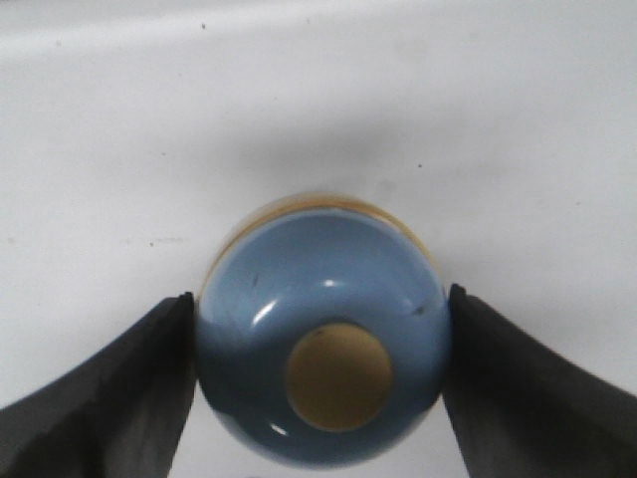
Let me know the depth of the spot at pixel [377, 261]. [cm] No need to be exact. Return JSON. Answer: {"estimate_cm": 10}
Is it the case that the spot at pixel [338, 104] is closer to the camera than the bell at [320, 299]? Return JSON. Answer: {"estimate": false}
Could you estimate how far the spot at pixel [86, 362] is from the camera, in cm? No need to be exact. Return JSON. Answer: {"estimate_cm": 9}
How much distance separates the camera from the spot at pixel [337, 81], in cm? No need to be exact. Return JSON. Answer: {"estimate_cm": 19}
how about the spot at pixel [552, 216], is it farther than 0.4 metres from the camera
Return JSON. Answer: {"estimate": false}
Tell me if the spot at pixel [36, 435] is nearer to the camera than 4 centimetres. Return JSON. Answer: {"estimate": false}
